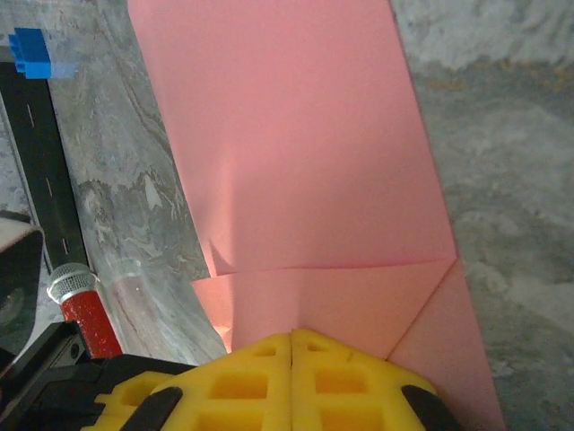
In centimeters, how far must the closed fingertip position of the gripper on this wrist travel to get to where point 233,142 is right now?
5.9

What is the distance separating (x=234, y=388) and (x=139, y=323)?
0.248 m

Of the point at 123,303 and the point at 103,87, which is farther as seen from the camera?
the point at 123,303

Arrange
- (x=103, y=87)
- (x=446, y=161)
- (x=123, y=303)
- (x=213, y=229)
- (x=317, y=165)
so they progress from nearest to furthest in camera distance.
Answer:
(x=446, y=161) < (x=317, y=165) < (x=213, y=229) < (x=103, y=87) < (x=123, y=303)

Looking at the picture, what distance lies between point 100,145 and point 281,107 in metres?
0.204

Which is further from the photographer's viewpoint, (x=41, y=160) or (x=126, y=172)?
(x=41, y=160)

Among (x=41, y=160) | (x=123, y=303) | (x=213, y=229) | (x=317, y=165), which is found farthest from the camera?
(x=41, y=160)

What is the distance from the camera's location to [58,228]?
422mm

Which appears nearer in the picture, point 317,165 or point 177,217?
point 317,165

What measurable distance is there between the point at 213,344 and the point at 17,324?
74 mm

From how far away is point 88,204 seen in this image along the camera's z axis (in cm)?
34.1

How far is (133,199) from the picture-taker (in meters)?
0.203

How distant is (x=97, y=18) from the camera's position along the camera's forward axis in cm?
17.2

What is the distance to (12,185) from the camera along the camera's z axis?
0.582 metres

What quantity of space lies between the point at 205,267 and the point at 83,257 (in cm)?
39.3

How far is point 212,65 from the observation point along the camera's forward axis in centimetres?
9.8

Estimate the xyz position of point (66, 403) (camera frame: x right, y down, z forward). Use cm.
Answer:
(-6.9, 5.8, 10.8)

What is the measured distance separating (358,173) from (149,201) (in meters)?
0.141

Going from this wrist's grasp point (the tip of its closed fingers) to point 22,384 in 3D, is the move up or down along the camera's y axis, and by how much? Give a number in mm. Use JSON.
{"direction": "down", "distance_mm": 24}

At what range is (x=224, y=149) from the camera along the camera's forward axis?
105 millimetres

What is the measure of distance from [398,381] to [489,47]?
0.056 metres

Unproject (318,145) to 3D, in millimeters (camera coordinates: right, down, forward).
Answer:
(6, -15, 73)

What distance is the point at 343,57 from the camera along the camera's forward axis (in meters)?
0.063

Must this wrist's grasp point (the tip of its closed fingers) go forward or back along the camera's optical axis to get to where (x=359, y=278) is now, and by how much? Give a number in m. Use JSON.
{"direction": "back", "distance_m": 0.020}

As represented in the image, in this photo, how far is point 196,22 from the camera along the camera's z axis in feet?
0.324

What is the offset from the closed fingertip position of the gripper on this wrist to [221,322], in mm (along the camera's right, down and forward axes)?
(-28, 7, 45)

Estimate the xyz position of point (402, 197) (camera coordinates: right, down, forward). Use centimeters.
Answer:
(2.0, -0.3, 6.0)
